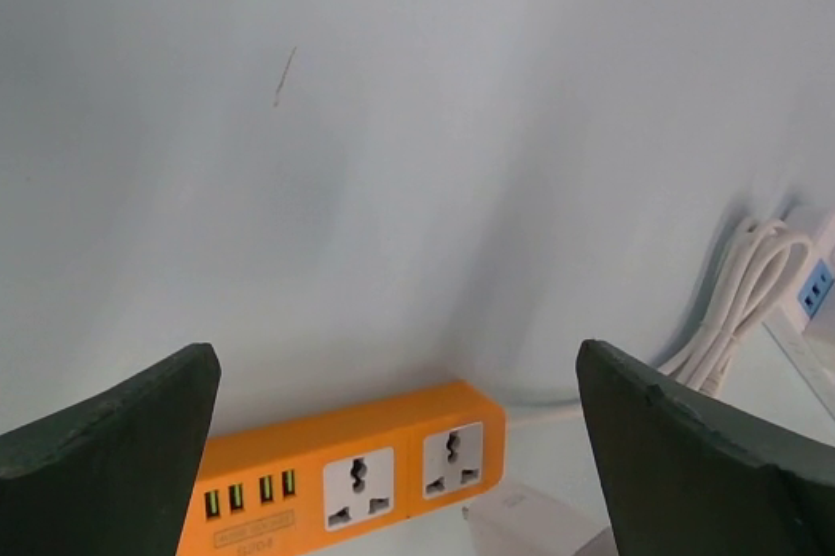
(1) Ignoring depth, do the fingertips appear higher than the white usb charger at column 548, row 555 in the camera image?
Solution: Yes.
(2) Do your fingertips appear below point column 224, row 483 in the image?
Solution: No.
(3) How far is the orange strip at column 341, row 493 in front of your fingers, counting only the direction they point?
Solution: I'd say 1.5 cm.
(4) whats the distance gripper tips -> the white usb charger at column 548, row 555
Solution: It measures 13.8 cm.
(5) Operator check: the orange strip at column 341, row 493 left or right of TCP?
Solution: That's left.
